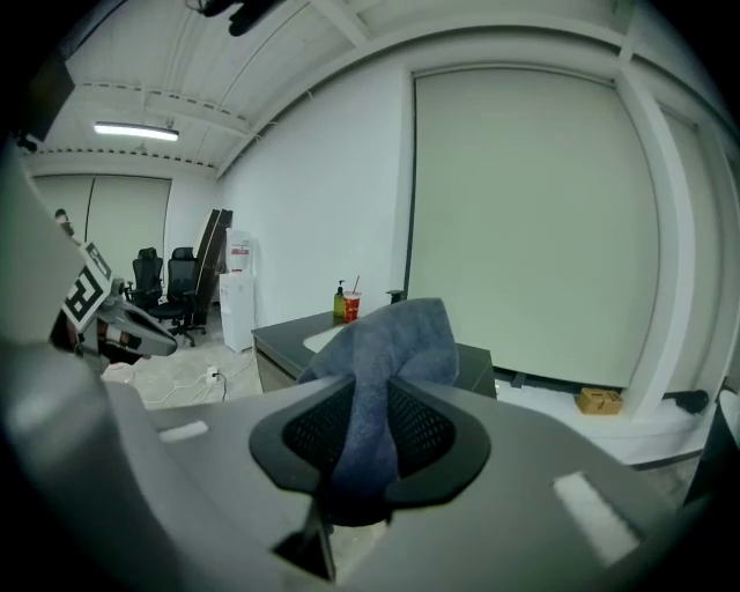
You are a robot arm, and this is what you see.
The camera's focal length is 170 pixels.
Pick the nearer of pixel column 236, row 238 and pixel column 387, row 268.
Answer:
pixel column 387, row 268
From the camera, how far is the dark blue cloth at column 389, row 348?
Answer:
roughly 0.11 m
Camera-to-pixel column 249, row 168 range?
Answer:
roughly 1.68 m
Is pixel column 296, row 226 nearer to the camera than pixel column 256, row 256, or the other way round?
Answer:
pixel column 296, row 226
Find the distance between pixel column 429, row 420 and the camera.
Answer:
roughly 0.07 m
